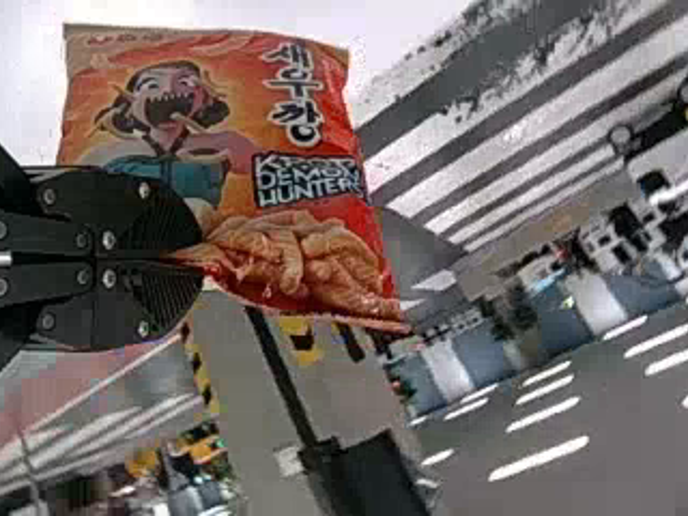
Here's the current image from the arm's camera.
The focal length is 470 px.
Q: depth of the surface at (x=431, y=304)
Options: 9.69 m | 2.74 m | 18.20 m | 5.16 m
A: 9.69 m
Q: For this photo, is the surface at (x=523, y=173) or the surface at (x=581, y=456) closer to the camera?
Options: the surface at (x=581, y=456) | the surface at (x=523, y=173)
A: the surface at (x=523, y=173)
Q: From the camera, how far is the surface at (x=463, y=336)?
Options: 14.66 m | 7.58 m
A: 14.66 m
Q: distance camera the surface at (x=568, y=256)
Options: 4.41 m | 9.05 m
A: 9.05 m
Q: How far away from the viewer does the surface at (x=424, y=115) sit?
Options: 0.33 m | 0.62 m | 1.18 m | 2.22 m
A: 2.22 m
